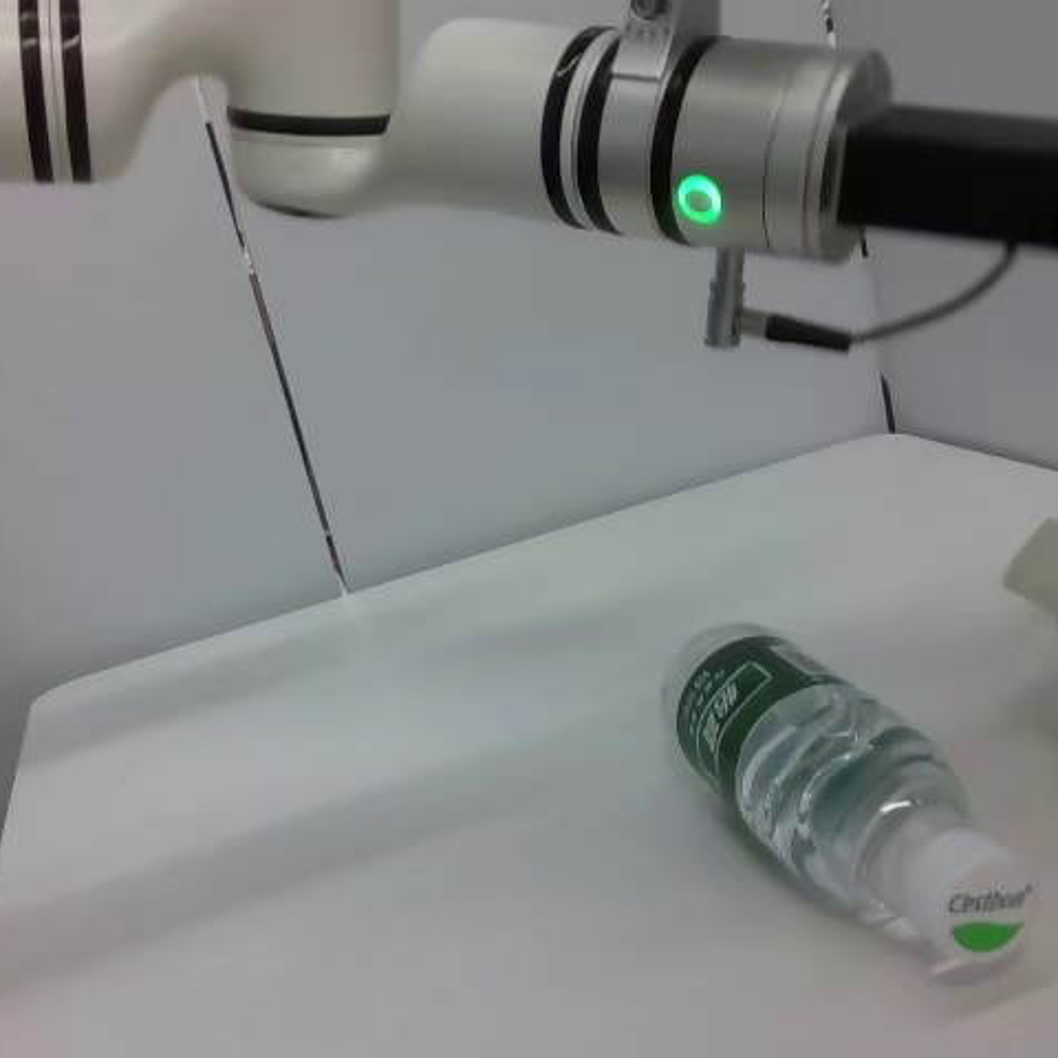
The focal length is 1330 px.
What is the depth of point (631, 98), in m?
0.393
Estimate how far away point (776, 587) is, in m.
0.693
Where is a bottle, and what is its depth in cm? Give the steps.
Pixel: (827, 781)
Opposite edges: (781, 869), (918, 732)
Size in pixels = √((918 − 781)² + (869 − 732)²) = 194 px
True size ≈ 6.1 cm
Distance from the camera = focal length × true size ÷ size in pixels = 1330 × 6.1 ÷ 194 = 41.8 cm
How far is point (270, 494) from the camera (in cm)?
83.2
